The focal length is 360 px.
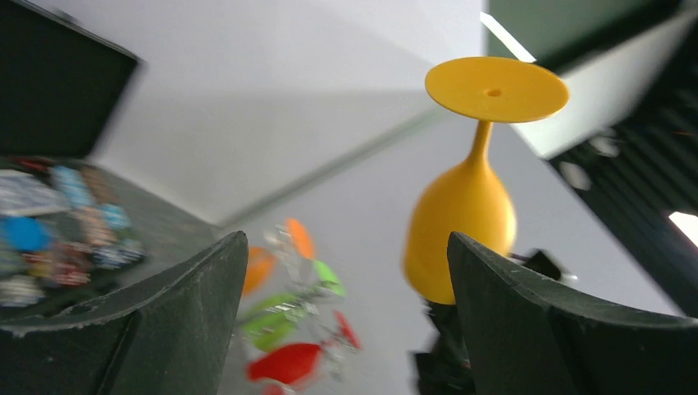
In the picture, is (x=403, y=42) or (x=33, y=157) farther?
(x=403, y=42)

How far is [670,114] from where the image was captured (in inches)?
49.02

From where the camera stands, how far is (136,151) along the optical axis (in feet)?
2.545

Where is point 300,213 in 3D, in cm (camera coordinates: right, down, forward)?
(-16.9, 4.7, 112.1)

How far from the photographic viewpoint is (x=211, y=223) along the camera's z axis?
1028 millimetres

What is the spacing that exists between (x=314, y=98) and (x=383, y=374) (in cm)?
68.7

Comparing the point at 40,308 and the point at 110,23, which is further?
the point at 110,23

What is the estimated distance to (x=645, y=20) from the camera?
3.227ft

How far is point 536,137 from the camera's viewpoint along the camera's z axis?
1.161 m

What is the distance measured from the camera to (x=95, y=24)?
0.561m

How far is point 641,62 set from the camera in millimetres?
1055

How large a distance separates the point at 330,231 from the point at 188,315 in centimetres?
97.2

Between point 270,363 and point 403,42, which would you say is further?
point 403,42

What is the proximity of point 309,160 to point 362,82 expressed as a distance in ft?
0.906

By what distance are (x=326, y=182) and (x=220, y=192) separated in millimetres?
323

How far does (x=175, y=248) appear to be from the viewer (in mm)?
811

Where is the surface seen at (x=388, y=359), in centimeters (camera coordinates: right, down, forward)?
(8.3, 39.2, 86.5)
